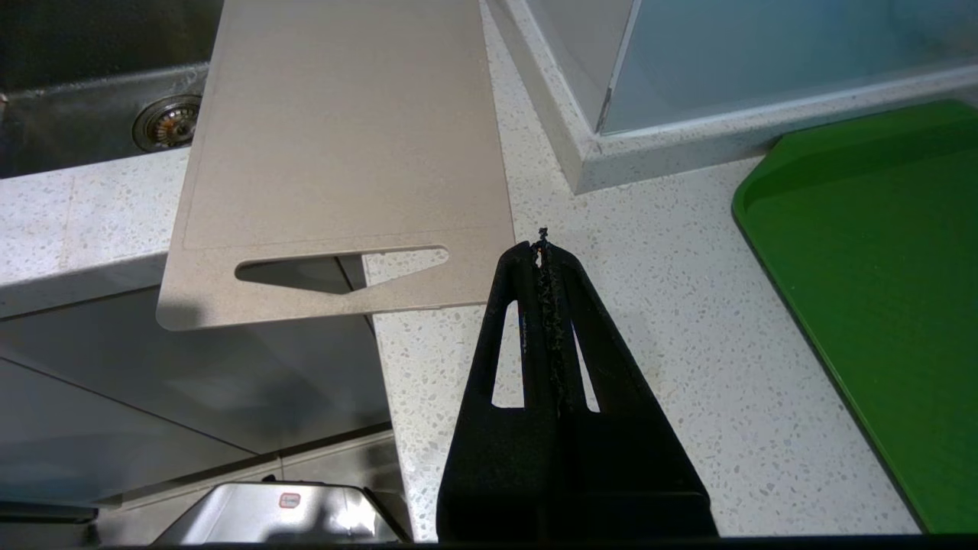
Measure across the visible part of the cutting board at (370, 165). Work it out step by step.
True size ≈ 25.0 cm
Endpoints: (188, 165), (502, 165)
Size in the image = 502 - 188 = 314 px
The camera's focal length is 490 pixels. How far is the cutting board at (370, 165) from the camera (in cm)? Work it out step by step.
Distance = focal length × true size / size in the image = 490 × 25.0 / 314 = 39.0 cm
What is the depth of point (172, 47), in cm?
70.9
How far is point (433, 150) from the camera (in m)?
0.404
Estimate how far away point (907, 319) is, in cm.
33.2
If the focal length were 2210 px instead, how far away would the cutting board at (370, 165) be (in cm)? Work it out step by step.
Distance = focal length × true size / size in the image = 2210 × 25.0 / 314 = 176.0 cm
